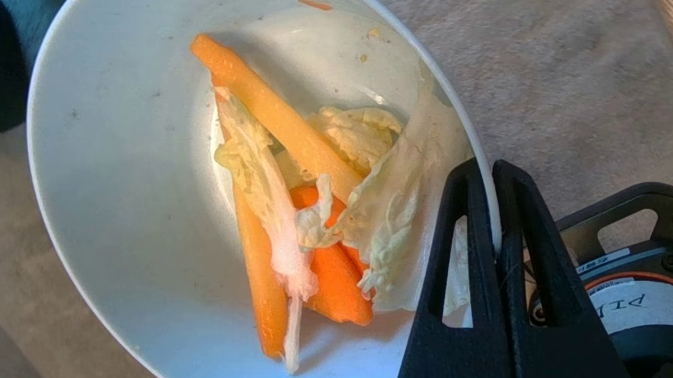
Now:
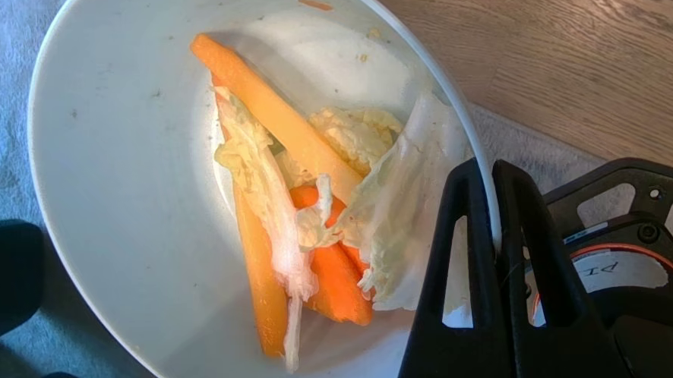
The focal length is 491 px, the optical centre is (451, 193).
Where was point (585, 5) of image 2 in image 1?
out of view
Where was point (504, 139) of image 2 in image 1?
[470, 9]
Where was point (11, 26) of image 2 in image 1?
out of view
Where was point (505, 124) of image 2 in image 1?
out of view
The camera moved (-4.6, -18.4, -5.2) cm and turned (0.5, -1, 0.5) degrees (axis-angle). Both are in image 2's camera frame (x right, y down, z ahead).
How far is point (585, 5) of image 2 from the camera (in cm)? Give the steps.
In image 1: out of view, so can't triangulate
Depth by eye ≈ 71.6 cm
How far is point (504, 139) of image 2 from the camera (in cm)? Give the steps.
In image 1: (470, 9)
Lens distortion: small
Without the rotation = (470, 9) rotated by (-0.5, 1, -0.5) degrees = (477, 14)
Shift in y = 14 - 139 = -125 px
Pixels from centre = 14 - 193 = -179 px
Depth = (focal length · move down - pixels from centre · move ahead) / shift = (491 · (-18.4) - (-179) · (-5.2)) / (-125) = (-9034.4 - 930.8) / (-125) = -9965.2 / (-125) = 79.7 cm
